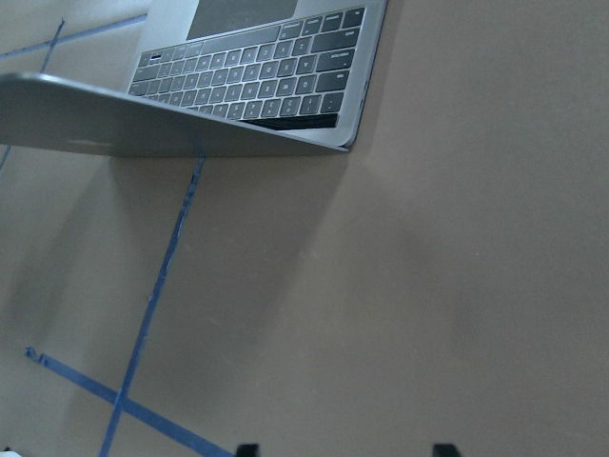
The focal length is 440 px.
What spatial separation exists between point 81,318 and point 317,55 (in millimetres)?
317

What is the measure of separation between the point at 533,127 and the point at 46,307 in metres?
0.460

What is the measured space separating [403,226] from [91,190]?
0.353 metres

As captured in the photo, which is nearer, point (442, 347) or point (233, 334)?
point (442, 347)

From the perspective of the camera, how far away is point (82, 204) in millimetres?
472

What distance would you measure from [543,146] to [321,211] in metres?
0.142

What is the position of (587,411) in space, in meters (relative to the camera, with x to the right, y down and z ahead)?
(0.128, 0.084, 0.198)

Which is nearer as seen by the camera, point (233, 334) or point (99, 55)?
point (233, 334)

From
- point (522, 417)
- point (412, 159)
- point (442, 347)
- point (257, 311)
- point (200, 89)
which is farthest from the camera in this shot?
point (200, 89)

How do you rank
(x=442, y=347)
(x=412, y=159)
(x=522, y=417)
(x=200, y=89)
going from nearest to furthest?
(x=522, y=417), (x=442, y=347), (x=412, y=159), (x=200, y=89)

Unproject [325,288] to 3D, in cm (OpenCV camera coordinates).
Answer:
(1.3, 4.0, 28.7)

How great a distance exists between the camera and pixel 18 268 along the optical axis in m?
0.499

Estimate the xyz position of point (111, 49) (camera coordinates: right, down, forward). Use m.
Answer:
(-0.244, -0.224, 0.552)

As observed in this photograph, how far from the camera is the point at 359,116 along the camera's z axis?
1.019 ft

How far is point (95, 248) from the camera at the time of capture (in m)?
0.435

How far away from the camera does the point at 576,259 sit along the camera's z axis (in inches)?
8.65

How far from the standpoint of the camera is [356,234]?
0.946ft

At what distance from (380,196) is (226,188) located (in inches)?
5.42

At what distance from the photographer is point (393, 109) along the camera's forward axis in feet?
0.998

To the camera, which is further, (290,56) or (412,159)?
(290,56)

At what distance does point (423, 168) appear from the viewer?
27.8 centimetres

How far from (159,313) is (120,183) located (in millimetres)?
161

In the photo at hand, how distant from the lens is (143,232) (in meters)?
0.403
